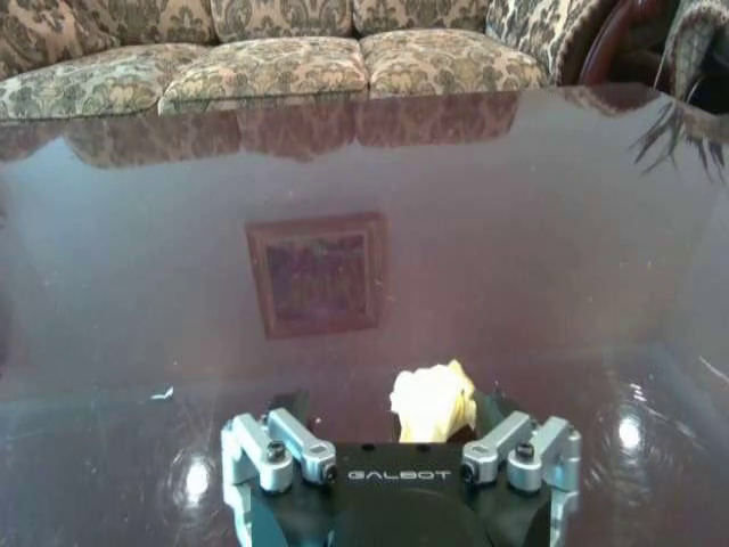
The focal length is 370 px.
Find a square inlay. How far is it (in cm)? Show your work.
Location: (317, 275)
Edge pixels: (255, 281), (385, 270)
Span in the image = sqrt((385 - 255)^2 + (281 - 270)^2) = 130 px
Physical span: about 12.2 cm
Distance from the camera = focal length * physical span / span in the image = 370 * 12.2 / 130 = 34.7 cm
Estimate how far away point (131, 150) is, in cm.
58.2
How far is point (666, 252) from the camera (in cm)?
35.6
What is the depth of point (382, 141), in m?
0.564
